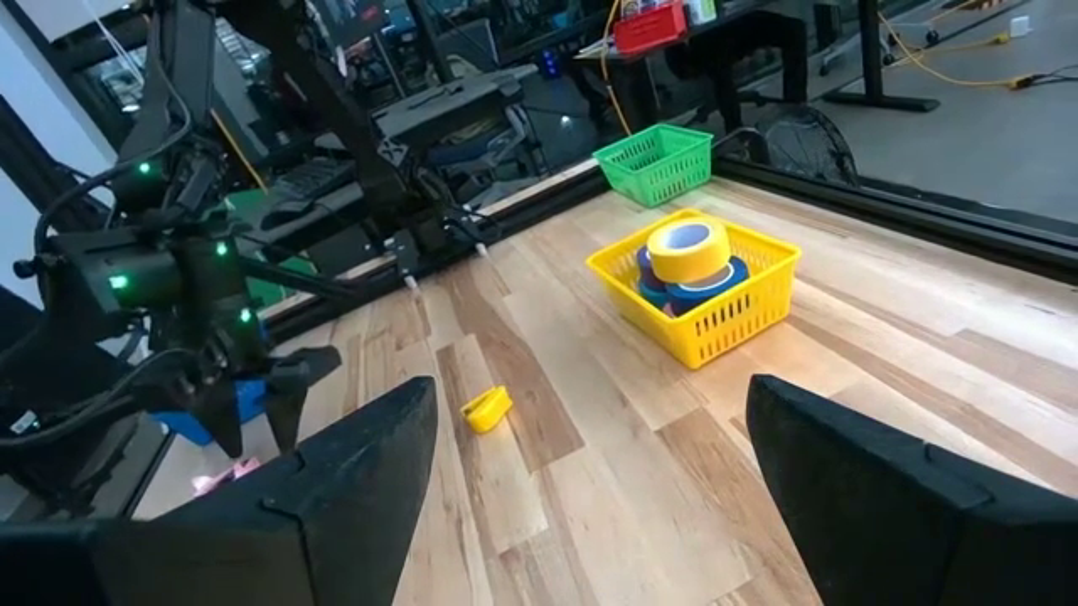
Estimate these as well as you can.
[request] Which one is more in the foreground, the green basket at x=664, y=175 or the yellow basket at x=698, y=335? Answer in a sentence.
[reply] The yellow basket is closer to the camera.
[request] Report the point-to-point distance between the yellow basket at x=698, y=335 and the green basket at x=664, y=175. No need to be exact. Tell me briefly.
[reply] About 34 centimetres, straight-line.
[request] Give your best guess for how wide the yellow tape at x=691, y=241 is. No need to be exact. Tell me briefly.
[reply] Best guess: 6 centimetres.
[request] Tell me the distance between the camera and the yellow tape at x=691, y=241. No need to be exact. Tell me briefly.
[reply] Roughly 43 centimetres.
